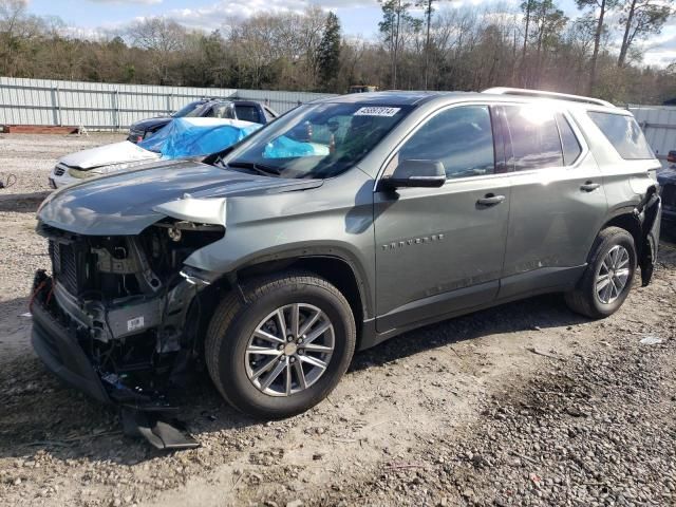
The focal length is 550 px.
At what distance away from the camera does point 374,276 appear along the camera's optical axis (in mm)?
3416

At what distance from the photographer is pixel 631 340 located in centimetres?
468

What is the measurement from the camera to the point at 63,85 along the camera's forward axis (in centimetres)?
2539

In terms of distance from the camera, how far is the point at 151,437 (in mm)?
2861

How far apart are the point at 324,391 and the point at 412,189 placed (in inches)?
54.6

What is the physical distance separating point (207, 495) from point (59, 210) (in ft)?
5.93

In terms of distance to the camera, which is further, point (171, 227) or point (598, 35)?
point (598, 35)

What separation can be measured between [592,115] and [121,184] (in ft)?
12.9

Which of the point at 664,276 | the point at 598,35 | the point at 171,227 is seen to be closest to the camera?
the point at 171,227

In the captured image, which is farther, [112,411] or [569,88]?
[569,88]

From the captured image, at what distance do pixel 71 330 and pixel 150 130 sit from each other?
12.7 metres

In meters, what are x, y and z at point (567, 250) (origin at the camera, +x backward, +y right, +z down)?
(-4.53, 1.90, -0.02)

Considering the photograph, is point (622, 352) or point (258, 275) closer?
point (258, 275)

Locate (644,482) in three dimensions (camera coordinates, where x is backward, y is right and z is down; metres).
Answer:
(-2.85, 1.60, 1.19)

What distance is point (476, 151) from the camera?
3.93 metres

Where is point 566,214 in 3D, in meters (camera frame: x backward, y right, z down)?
(-4.42, 1.84, -0.31)

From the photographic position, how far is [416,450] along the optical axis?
3.06 meters

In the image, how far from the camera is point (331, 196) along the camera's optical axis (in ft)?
10.6

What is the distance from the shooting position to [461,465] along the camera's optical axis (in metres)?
2.94

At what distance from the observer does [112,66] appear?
138ft

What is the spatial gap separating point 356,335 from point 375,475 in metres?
0.93

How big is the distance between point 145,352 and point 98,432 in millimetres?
493

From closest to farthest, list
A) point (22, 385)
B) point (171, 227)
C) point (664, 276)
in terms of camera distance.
point (171, 227)
point (22, 385)
point (664, 276)
